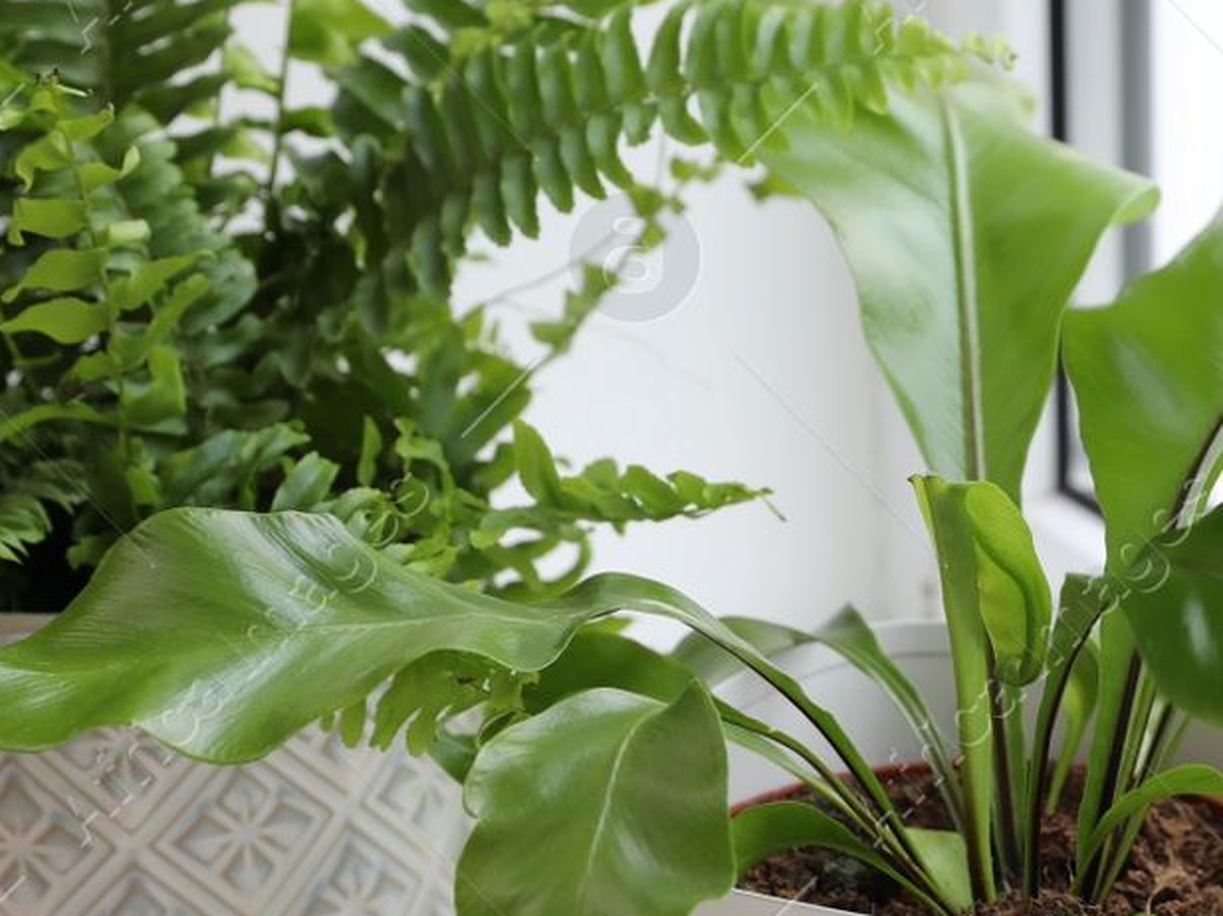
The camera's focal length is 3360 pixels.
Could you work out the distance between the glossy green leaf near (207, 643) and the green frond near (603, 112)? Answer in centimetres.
17.5 centimetres
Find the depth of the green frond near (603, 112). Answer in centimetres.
73.4 centimetres
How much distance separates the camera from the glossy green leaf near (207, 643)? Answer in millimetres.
617 millimetres
